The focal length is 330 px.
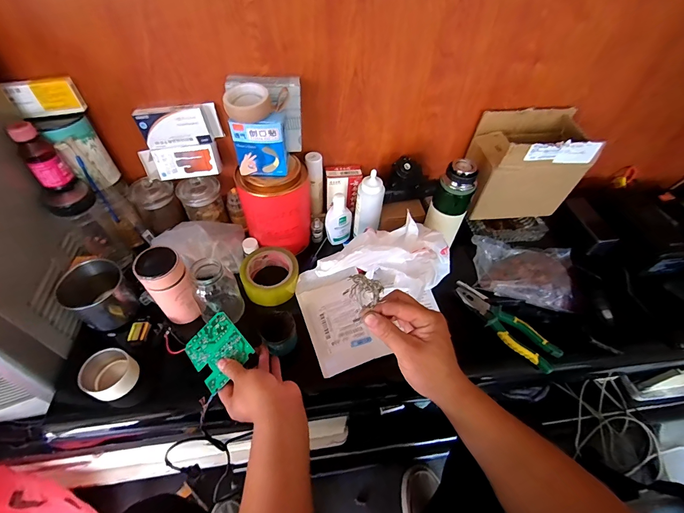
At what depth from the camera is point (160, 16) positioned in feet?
1.493

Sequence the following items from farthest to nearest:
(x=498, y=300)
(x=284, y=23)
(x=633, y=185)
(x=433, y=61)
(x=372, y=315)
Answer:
(x=633, y=185)
(x=498, y=300)
(x=433, y=61)
(x=284, y=23)
(x=372, y=315)

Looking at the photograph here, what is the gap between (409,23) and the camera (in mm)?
500

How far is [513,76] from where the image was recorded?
56.6 cm

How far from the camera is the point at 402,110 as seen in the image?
1.948 ft

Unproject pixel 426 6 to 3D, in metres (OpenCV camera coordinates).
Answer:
(0.125, -0.369, 0.485)

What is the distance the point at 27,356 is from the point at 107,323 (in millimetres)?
102

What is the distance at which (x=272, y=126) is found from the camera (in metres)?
0.481

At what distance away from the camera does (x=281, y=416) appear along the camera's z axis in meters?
0.374

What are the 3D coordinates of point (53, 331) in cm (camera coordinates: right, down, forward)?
(-45.1, 11.8, 51.4)

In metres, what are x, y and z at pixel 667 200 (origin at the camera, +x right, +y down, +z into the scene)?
(0.754, -0.130, 0.762)

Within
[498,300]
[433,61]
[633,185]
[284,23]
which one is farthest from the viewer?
[633,185]

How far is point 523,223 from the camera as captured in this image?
0.726 m

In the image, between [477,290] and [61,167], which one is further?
[477,290]

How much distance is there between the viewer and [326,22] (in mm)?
484

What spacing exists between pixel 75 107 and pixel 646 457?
136.3 centimetres

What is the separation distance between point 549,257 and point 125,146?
82.4cm

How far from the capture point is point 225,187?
638 mm

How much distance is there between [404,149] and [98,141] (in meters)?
0.539

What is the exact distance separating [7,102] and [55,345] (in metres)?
0.360

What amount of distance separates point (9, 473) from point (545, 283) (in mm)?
977

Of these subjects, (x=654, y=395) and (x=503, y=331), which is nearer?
(x=503, y=331)
